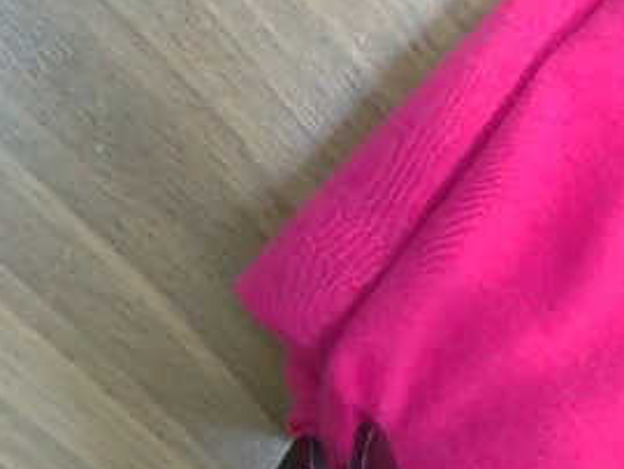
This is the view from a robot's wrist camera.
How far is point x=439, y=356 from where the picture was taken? approximately 14.0 centimetres
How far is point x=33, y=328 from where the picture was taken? approximately 14.4 centimetres
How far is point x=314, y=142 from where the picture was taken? approximately 14.0 centimetres
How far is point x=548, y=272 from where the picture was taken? approximately 13.7 centimetres
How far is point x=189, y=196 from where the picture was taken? approximately 14.1 centimetres
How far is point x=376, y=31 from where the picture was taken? approximately 13.6 centimetres
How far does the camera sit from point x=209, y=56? approximately 13.5 centimetres
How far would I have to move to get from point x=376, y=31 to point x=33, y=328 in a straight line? approximately 6.9 centimetres
